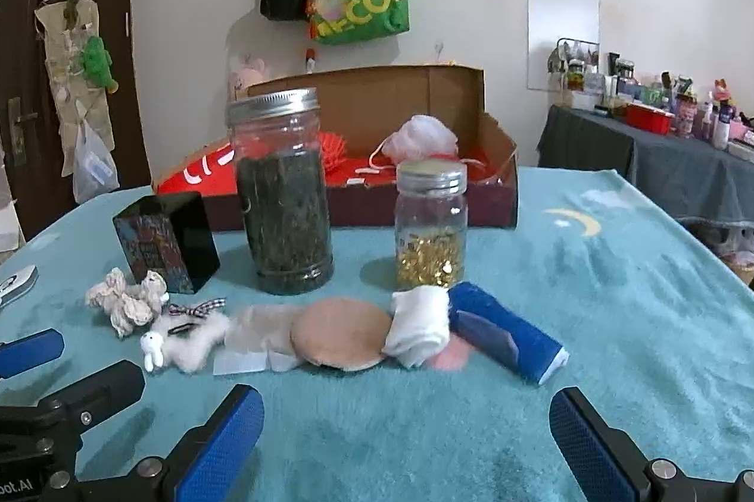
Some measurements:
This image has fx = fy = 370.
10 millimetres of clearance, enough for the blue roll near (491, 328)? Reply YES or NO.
NO
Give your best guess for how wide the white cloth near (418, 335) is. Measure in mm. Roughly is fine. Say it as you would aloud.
Twenty-nine millimetres
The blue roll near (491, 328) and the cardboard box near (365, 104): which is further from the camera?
The cardboard box
